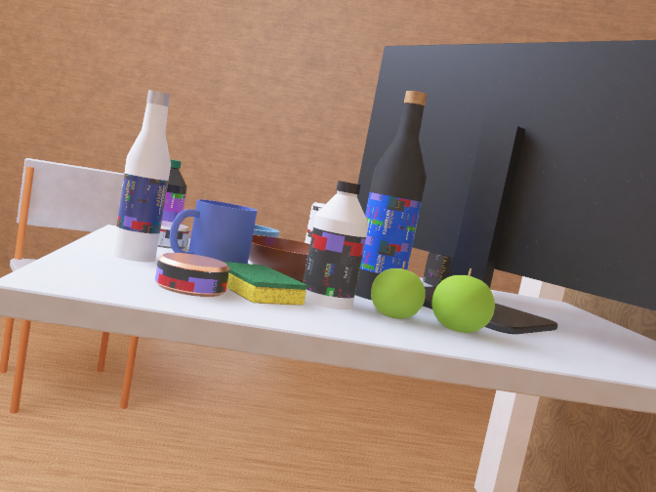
camera depth of the mug at (218, 230): 32.0 inches
lens-to-pixel (184, 237) distance: 40.0 inches
the bottle at (336, 250) depth (from camera): 30.3 inches
the sponge at (265, 285) range from camera: 28.6 inches
lens-to-pixel (643, 285) distance: 31.4 inches
